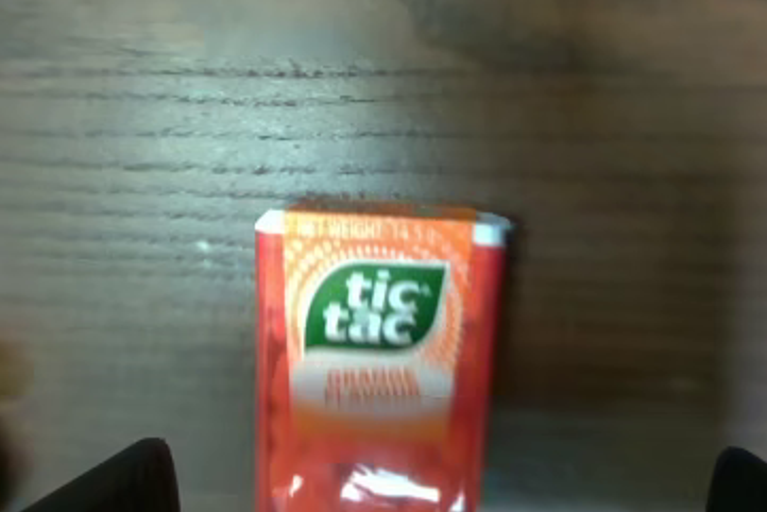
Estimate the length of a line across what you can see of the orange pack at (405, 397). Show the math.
Physical size ~ 3.6 cm
Endpoints: (258, 390), (487, 401)
Size in the image = sqrt((487 - 258)**2 + (401 - 390)**2) = 229 px
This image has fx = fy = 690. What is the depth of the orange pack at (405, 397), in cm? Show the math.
Distance from the camera = focal length * physical size / size in the image = 690 * 3.6 / 229 = 10.8 cm
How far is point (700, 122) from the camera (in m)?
0.116
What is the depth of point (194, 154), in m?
0.117
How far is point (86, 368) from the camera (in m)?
0.122
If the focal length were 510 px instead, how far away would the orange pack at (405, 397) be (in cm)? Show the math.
Distance from the camera = focal length * physical size / size in the image = 510 * 3.6 / 229 = 8.0 cm
